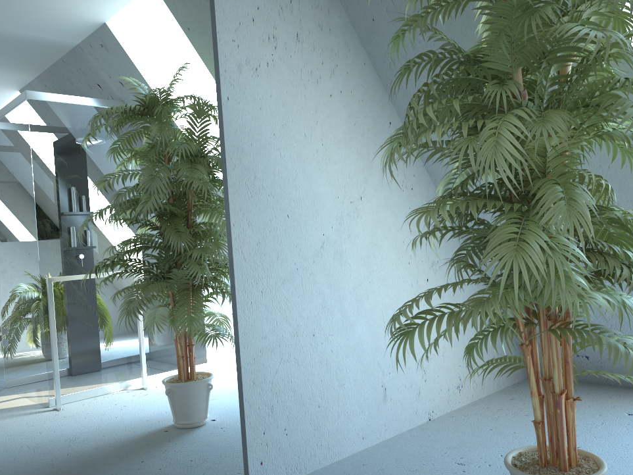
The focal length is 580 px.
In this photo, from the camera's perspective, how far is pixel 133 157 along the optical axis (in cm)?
201

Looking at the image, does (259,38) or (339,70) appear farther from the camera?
(339,70)

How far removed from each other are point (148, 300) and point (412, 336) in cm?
95

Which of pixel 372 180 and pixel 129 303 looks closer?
pixel 129 303

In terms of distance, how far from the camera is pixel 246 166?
90.8 inches

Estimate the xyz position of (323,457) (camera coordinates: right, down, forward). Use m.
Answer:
(0.03, 0.94, 2.49)

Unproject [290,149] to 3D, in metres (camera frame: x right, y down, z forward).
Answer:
(-0.11, -0.37, 2.46)

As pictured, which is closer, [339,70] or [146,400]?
[146,400]

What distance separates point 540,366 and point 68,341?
9.41ft

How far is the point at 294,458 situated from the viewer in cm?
238

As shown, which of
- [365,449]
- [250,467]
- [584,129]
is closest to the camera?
[584,129]

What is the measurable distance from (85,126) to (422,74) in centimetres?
154

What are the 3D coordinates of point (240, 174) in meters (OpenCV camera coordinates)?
(-0.30, -0.24, 2.28)

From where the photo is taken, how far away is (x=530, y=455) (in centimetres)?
180

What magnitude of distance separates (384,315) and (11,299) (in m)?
1.65

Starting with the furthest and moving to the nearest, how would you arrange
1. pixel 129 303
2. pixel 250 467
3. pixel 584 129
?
pixel 250 467, pixel 129 303, pixel 584 129

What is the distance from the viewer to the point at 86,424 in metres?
1.85

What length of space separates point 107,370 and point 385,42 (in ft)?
6.13

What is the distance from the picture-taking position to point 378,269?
2.80 meters

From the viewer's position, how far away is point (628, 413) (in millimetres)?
2872

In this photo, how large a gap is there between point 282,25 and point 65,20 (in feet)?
3.00

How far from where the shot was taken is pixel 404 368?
2.89 metres

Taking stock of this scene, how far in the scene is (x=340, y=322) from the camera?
2.61 meters
